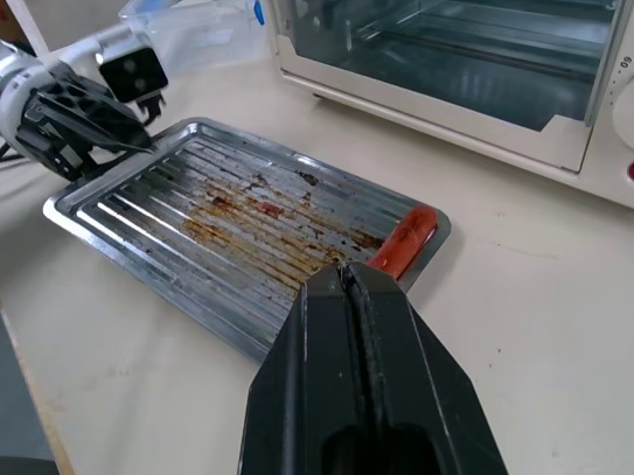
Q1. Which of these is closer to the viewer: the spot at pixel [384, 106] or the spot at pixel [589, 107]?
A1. The spot at pixel [589, 107] is closest.

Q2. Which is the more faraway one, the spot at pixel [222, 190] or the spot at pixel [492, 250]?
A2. The spot at pixel [222, 190] is further.

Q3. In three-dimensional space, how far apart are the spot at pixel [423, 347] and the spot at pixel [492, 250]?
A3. approx 20.3 cm

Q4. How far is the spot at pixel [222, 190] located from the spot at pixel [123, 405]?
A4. It comes to 15.5 cm.

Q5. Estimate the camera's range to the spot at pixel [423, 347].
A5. I'd estimate 6.9 cm.

